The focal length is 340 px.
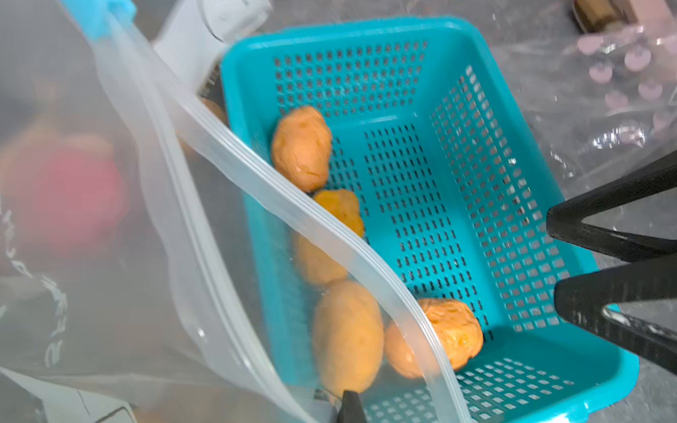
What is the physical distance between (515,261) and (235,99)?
0.294m

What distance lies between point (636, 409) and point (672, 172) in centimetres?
33.0

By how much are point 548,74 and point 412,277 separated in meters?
0.318

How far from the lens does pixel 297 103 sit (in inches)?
14.75

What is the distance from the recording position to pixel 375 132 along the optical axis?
41.6cm

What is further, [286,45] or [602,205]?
[286,45]

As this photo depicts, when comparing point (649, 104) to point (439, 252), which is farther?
point (649, 104)

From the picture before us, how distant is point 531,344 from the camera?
1.040 ft

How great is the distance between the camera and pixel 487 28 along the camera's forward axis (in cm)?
51.9

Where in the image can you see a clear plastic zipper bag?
(75, 303)

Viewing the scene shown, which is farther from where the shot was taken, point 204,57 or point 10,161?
point 204,57

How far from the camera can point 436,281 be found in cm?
35.6

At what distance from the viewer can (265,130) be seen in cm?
37.3

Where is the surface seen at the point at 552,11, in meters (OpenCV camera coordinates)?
(0.343, -0.298, 0.553)

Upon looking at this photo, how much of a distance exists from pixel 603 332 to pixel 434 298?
7.71 inches

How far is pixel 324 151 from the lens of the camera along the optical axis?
1.152ft

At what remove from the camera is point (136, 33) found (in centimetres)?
8.6

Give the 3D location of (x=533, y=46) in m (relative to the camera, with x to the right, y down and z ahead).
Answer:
(0.269, -0.212, 0.474)
